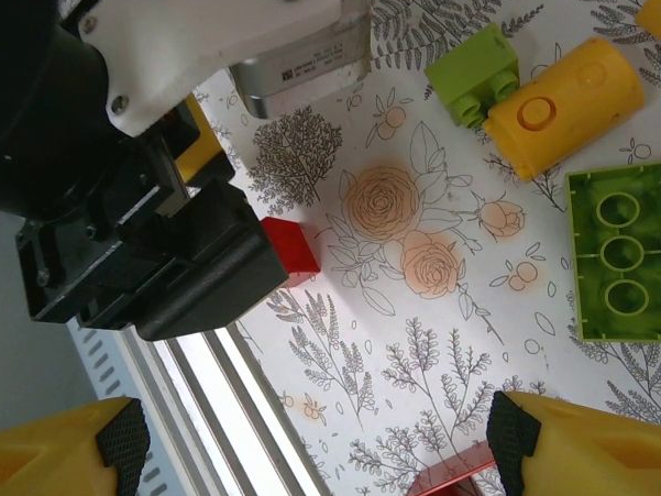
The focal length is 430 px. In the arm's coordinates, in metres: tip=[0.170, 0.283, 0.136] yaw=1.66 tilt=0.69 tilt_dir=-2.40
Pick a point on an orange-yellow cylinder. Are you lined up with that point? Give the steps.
Orange-yellow cylinder: at (562, 103)
Where the gripper would land if lowered vertically: (433, 346)
Offset right in the image: about 0.059 m
Offset up in the image: about 0.094 m
Image right, in the arm's axes = (cos(yaw), sin(yaw)) = (cos(1.66), sin(1.66)) = (-0.089, 0.996)
Image up, in the arm's axes = (-sin(yaw), cos(yaw)) = (-0.996, -0.089)
Move = offset right * image right + offset up * image up = 0.059 * (-0.089, 0.996) + 0.094 * (-0.996, -0.089) = (-0.099, 0.050) m
Target = tip + move = (0.170, 0.283) + (-0.099, 0.050) = (0.071, 0.333) m
Distance to move = sqrt((-0.099)^2 + 0.050^2) = 0.111 m
Lined up (within 0.02 m)? 0.111 >= 0.02, so no
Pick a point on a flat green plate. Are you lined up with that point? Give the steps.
Flat green plate: at (617, 252)
Where the gripper would land if lowered vertically: (433, 346)
Offset right in the image: about 0.073 m
Offset up in the image: about 0.040 m
Image right, in the arm's axes = (cos(yaw), sin(yaw)) = (cos(1.66), sin(1.66)) = (-0.089, 0.996)
Image up, in the arm's axes = (-sin(yaw), cos(yaw)) = (-0.996, -0.089)
Move = offset right * image right + offset up * image up = 0.073 * (-0.089, 0.996) + 0.040 * (-0.996, -0.089) = (-0.046, 0.069) m
Target = tip + move = (0.170, 0.283) + (-0.046, 0.069) = (0.124, 0.352) m
Distance to move = sqrt((-0.046)^2 + 0.069^2) = 0.083 m
Lined up (within 0.02 m)? 0.083 >= 0.02, so no
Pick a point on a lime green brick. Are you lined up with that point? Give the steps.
Lime green brick: at (469, 74)
Where the gripper would land if lowered vertically: (433, 346)
Offset right in the image: about 0.027 m
Offset up in the image: about 0.113 m
Image right, in the arm's axes = (cos(yaw), sin(yaw)) = (cos(1.66), sin(1.66)) = (-0.089, 0.996)
Image up, in the arm's axes = (-sin(yaw), cos(yaw)) = (-0.996, -0.089)
Move = offset right * image right + offset up * image up = 0.027 * (-0.089, 0.996) + 0.113 * (-0.996, -0.089) = (-0.115, 0.017) m
Target = tip + move = (0.170, 0.283) + (-0.115, 0.017) = (0.055, 0.300) m
Distance to move = sqrt((-0.115)^2 + 0.017^2) = 0.116 m
Lined up (within 0.02 m)? 0.116 >= 0.02, so no
